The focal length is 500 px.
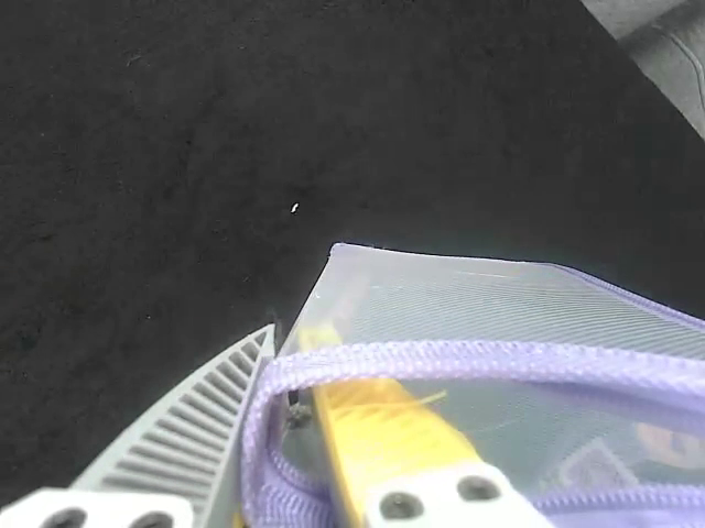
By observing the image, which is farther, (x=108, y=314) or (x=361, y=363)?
(x=108, y=314)

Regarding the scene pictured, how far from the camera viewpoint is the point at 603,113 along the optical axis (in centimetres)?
33.0

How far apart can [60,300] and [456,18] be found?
0.29 meters

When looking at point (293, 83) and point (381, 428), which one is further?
point (293, 83)

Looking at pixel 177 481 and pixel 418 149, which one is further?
pixel 418 149

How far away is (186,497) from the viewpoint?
7.8cm

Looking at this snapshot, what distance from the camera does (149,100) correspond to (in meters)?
0.28

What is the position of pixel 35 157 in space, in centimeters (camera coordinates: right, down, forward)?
(-16.3, -5.3, 26.9)

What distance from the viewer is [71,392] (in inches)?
10.14

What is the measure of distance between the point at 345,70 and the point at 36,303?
8.48 inches

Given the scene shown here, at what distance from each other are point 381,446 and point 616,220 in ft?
0.96

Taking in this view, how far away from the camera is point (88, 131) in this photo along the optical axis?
0.28 metres

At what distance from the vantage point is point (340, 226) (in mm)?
292

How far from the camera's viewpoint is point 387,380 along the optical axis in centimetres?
10.7

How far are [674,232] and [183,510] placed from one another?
0.36 metres

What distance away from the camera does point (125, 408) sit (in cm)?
26.1

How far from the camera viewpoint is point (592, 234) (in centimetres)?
31.8

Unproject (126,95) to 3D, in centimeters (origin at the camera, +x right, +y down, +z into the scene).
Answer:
(-12.0, -9.0, 28.1)

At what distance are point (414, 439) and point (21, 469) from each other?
0.25 metres

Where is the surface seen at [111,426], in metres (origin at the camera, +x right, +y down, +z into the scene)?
(-0.117, 0.087, 0.259)

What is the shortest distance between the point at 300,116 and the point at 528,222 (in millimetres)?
154
